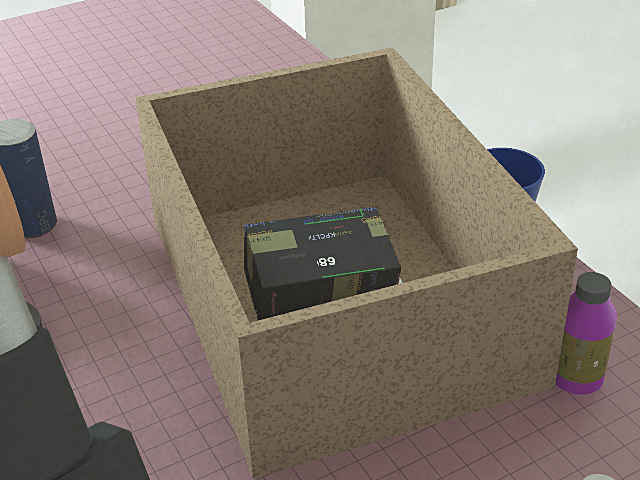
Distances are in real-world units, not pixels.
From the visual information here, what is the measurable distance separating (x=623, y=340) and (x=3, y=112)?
88.5cm

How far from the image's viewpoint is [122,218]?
118.4 centimetres

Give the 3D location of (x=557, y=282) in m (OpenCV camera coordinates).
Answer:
(0.205, 0.037, 0.862)

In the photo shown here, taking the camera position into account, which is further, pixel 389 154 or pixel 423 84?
pixel 389 154

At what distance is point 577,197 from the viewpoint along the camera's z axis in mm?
2518

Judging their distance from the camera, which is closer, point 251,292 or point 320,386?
point 320,386

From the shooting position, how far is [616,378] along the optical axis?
958 mm

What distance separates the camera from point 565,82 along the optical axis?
9.781ft

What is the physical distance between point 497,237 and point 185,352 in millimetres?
330

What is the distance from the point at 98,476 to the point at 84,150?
0.847 m

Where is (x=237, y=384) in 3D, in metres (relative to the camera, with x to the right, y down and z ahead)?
(-0.069, 0.121, 0.832)

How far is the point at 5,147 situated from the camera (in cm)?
107.7

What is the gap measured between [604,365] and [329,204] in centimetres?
39.7

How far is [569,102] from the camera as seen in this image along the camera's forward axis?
113.72 inches

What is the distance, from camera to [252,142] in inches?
44.84

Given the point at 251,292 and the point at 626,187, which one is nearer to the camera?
the point at 251,292

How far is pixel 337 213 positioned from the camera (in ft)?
3.075
